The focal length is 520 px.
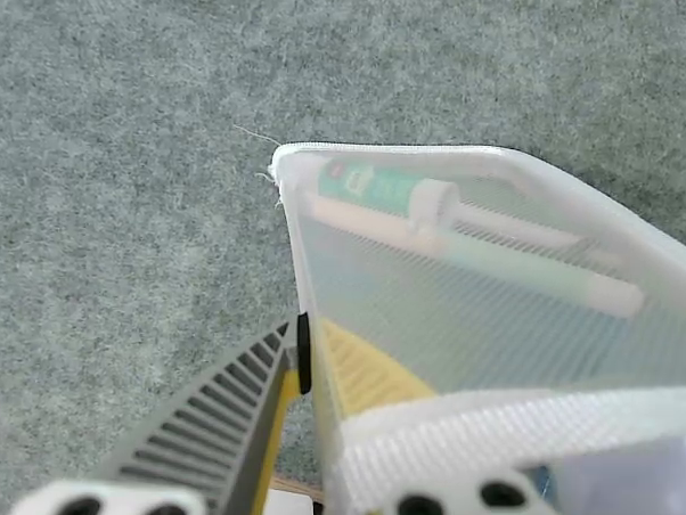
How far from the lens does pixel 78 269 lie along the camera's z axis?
0.24 meters

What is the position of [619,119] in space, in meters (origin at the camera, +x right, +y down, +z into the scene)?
(0.142, -0.071, 0.270)

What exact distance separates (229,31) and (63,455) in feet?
0.72

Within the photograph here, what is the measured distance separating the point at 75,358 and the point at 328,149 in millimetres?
157

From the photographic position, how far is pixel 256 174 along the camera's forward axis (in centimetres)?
25.0

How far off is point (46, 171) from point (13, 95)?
3.7 centimetres

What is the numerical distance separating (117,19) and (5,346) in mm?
162

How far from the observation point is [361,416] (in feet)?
0.30

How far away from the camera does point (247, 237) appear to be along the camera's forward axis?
0.825 ft

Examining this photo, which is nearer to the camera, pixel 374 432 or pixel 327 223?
pixel 374 432

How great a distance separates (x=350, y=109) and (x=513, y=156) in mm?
85

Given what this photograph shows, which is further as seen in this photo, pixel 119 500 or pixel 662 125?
pixel 662 125

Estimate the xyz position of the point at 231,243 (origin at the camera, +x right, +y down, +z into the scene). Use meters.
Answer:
(-0.054, -0.007, 0.251)

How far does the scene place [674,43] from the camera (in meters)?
0.27

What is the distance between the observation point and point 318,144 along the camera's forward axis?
0.25m

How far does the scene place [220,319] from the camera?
0.829ft

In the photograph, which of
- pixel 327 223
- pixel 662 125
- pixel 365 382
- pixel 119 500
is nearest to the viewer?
pixel 119 500

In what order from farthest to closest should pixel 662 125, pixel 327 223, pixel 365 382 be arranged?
pixel 662 125 → pixel 327 223 → pixel 365 382

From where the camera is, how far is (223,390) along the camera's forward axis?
10.0 cm

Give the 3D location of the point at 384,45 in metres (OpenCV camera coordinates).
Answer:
(0.020, -0.103, 0.251)

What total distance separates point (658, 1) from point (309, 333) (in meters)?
0.27

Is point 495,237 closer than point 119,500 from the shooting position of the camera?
No

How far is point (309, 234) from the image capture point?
0.760 feet
